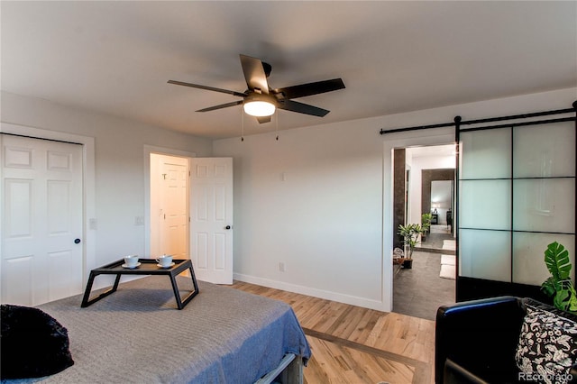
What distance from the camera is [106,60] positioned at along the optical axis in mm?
1983

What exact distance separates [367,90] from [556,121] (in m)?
1.74

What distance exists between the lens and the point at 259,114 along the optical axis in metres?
2.07

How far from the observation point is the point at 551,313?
1.61 meters

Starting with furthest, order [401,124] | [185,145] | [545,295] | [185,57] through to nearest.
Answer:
[185,145], [401,124], [545,295], [185,57]

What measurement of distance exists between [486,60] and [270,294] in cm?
350

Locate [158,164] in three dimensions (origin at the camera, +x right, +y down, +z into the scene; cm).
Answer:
(-247, -52, 525)

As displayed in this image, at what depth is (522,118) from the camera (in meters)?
2.67

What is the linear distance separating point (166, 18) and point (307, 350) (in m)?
2.18

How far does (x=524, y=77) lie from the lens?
2238 millimetres

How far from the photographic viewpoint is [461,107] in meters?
2.94

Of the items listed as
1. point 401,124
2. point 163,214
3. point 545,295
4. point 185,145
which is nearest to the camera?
point 545,295

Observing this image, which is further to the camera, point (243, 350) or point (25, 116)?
point (25, 116)

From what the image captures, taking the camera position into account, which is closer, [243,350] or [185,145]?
[243,350]

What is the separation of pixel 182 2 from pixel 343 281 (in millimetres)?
3355

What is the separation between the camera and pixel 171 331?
1.45m

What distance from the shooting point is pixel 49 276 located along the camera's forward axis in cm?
287

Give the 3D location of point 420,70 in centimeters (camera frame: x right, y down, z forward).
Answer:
(102, -94, 214)

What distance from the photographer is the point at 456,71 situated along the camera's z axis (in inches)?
84.7

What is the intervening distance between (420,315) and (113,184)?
13.1 ft

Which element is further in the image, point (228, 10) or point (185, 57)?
point (185, 57)

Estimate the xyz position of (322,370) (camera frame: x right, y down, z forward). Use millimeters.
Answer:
(273, 1444, 2238)

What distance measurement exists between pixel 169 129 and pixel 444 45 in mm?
3514
